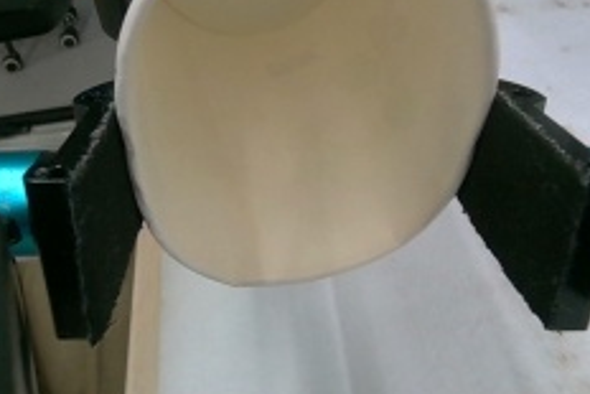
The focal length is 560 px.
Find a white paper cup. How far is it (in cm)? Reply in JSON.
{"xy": [308, 64], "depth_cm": 14.4}
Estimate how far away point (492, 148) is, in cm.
9.6
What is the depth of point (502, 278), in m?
0.22
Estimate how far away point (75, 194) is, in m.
0.07
